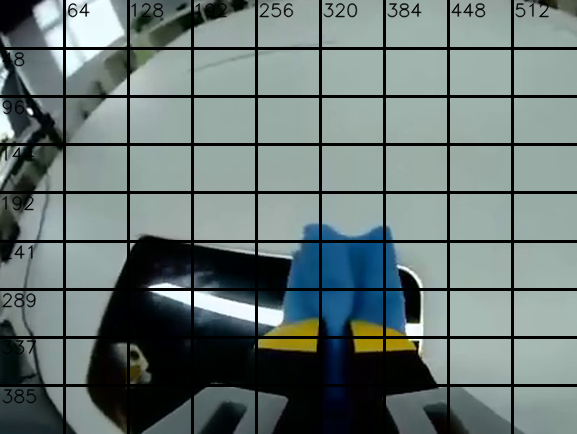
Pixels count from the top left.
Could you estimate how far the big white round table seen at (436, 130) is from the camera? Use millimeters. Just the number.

195

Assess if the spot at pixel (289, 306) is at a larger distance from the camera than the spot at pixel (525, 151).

No.

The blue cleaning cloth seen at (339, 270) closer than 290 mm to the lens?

Yes.

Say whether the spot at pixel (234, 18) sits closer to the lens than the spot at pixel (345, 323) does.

No.

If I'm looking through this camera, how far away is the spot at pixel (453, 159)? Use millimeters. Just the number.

173

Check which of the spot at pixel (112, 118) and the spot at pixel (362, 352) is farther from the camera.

spot at pixel (112, 118)

